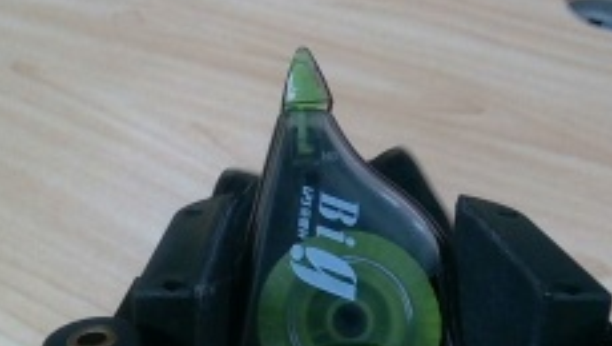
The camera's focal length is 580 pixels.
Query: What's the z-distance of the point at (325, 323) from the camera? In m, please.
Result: The depth is 0.076 meters.
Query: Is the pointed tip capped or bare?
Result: The pointed tip is covered by a green see-through cap.
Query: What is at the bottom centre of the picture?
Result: It is a correction-tape dispenser with a see-through body.
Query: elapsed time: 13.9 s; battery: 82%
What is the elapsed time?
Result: The elapsed time is 13.9 s.
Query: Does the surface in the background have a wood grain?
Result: Yes, the surface has a light wood grain.
